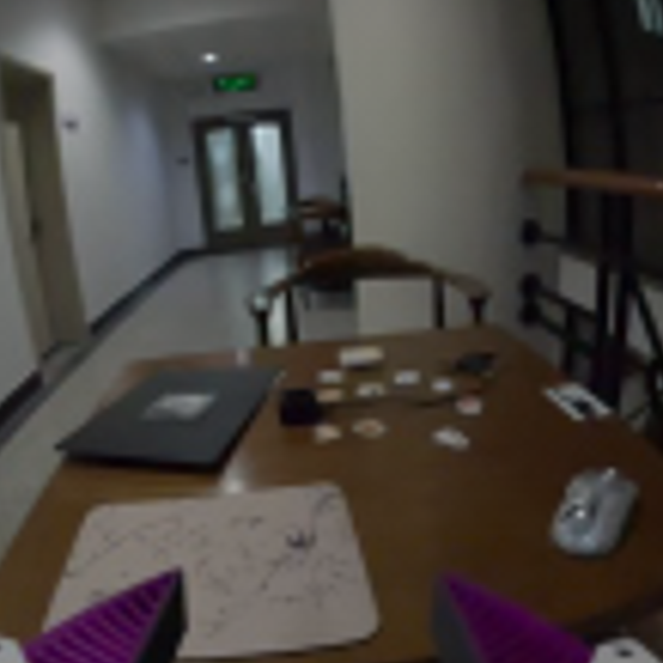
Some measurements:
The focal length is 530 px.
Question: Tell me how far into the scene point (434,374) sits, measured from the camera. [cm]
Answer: Approx. 80.4 cm.

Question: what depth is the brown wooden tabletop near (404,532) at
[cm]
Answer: Approx. 44.4 cm.

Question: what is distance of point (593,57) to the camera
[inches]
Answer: Approx. 184.7 in.

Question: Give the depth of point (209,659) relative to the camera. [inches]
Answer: Approx. 12.4 in.

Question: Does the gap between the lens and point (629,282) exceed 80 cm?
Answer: Yes.

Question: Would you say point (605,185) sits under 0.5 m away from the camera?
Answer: No.

